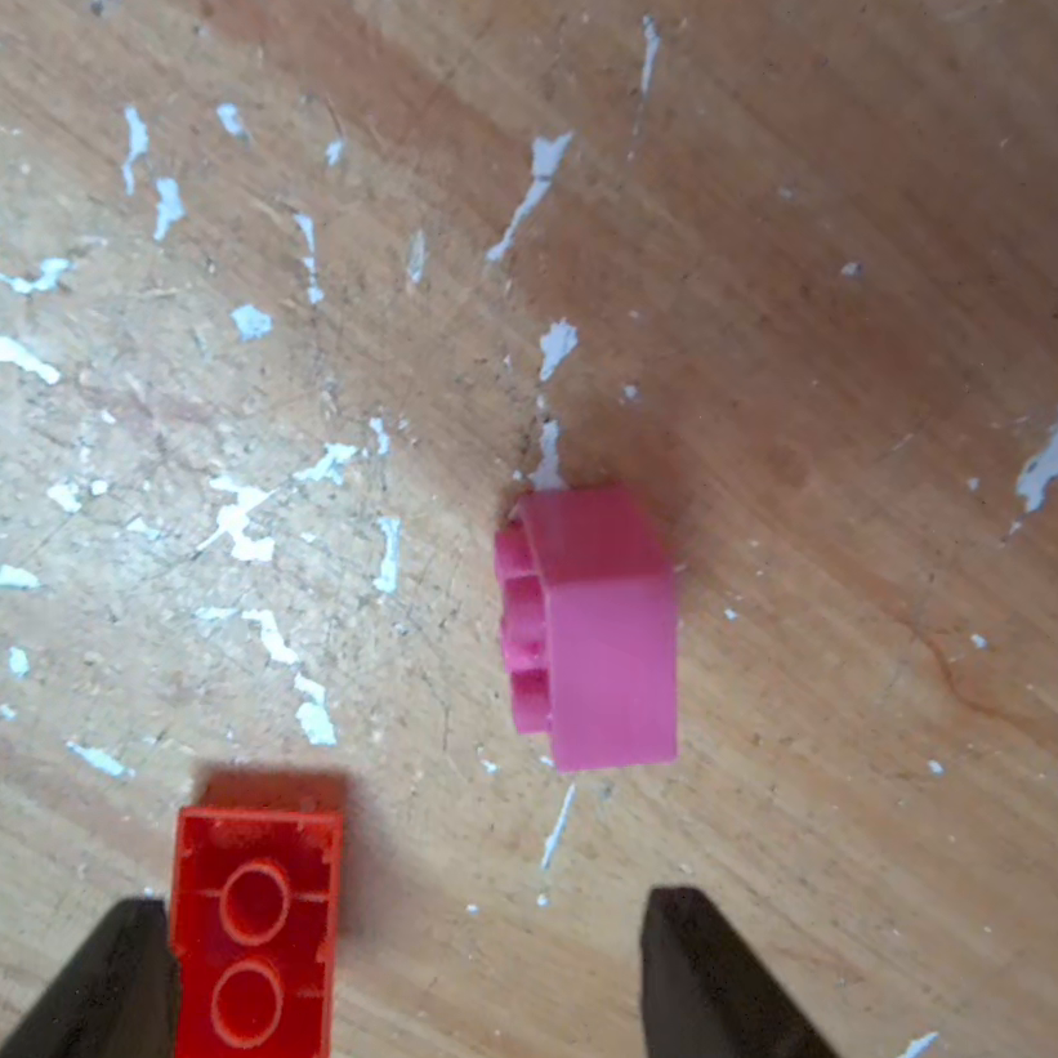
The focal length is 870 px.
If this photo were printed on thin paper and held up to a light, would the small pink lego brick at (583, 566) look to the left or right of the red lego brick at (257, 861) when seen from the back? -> Left
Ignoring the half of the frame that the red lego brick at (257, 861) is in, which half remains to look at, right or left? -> Right
